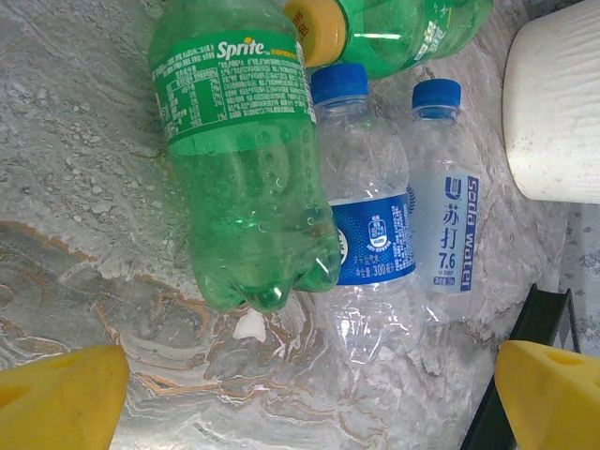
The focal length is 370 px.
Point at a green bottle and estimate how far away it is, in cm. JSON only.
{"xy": [248, 178], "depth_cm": 12.8}
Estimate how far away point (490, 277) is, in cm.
40.8
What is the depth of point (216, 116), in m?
0.123
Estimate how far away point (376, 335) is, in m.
0.188
